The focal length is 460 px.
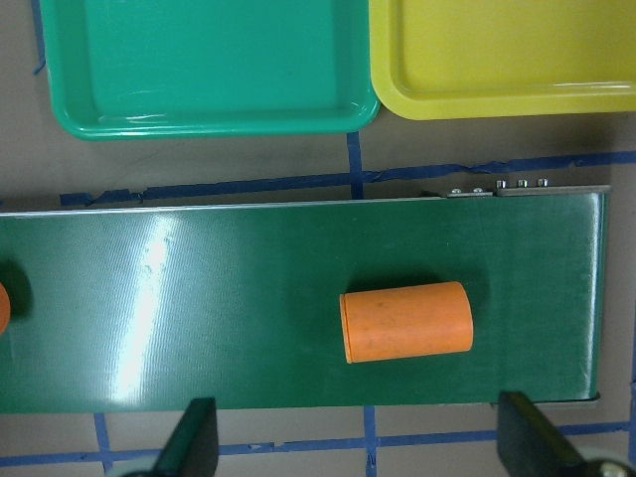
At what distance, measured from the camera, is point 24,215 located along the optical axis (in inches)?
12.61

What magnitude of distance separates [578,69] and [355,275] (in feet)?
0.790

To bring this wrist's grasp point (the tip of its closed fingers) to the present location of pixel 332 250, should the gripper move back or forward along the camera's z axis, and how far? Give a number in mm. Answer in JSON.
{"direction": "forward", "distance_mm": 161}

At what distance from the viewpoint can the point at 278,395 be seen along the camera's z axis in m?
0.339

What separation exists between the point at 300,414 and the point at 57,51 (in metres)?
0.358

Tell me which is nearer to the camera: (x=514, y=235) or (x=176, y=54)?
(x=514, y=235)

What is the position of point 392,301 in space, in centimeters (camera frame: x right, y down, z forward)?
(4.8, 4.2, 30.7)

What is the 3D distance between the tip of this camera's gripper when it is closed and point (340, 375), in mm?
182

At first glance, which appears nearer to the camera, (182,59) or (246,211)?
(246,211)

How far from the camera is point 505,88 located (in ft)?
1.184

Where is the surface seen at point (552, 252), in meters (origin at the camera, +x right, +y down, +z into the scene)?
(0.160, 0.010, 0.318)

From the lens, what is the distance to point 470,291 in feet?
1.067

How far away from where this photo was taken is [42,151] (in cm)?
38.2

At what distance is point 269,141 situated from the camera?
0.377m

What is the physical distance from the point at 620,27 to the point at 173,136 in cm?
35.4

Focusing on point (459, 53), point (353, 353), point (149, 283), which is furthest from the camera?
point (459, 53)

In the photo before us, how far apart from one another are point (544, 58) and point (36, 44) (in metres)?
0.403

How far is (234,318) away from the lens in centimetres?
33.0

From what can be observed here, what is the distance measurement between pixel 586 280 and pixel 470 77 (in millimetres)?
175

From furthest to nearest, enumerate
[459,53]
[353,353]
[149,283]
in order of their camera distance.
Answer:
[459,53] → [149,283] → [353,353]

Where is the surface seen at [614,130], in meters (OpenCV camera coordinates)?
(0.237, -0.087, 0.370)

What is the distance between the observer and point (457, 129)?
37.3cm

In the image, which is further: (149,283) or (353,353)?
(149,283)

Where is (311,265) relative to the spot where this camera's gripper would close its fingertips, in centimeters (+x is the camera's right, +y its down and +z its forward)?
(-1.8, -3.9, 16.3)

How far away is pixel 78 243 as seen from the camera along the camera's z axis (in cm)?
32.3

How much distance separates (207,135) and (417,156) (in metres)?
0.168

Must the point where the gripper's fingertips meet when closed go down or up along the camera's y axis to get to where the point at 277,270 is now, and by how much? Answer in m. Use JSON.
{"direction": "up", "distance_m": 0.035}
